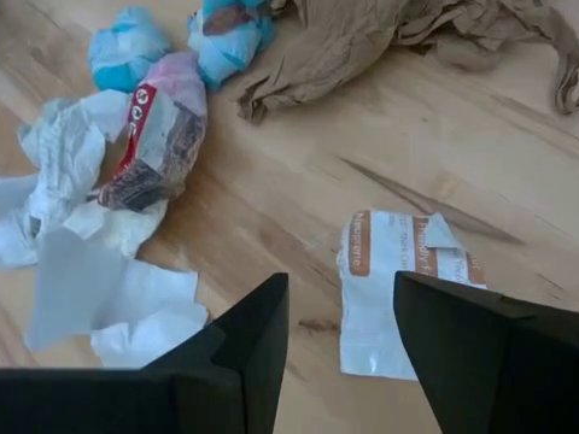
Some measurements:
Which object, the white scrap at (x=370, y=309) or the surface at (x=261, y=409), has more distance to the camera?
white scrap at (x=370, y=309)

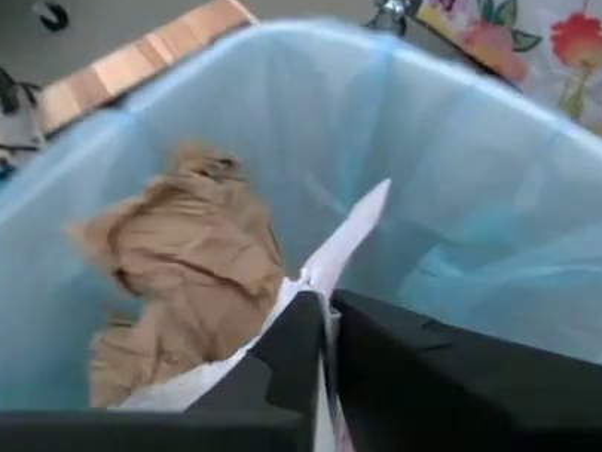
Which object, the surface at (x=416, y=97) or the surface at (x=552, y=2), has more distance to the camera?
surface at (x=552, y=2)

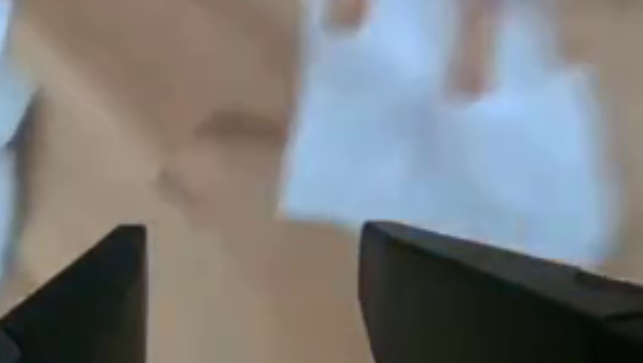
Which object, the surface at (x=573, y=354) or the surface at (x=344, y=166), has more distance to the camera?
surface at (x=344, y=166)

